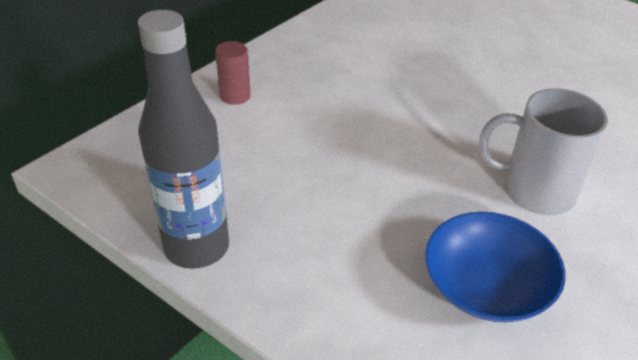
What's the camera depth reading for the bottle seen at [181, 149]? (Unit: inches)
roughly 20.7 in
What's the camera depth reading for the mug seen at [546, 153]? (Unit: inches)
roughly 24.7 in
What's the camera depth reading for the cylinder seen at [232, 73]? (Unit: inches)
roughly 30.2 in
